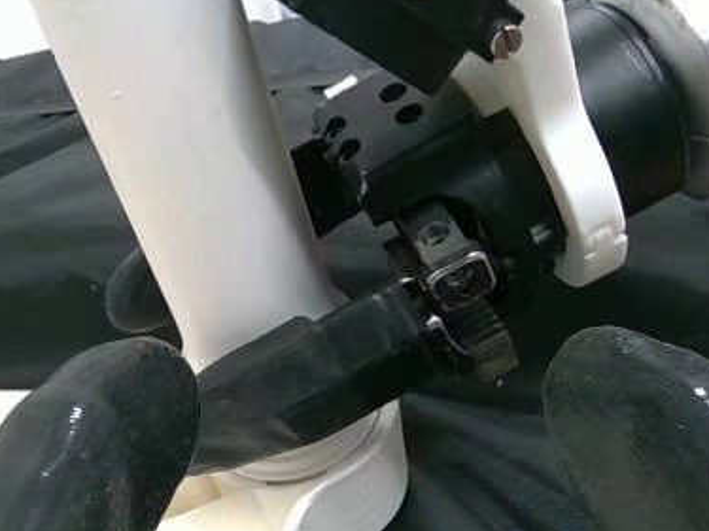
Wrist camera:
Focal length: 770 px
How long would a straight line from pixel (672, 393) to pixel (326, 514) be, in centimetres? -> 13.5
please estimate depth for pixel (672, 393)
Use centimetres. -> 7.4
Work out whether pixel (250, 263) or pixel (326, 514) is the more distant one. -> pixel (326, 514)
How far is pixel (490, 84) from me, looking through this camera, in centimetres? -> 15.0
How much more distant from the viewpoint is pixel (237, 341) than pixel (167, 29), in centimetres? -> 3.0
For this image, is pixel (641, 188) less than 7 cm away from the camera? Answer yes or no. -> no
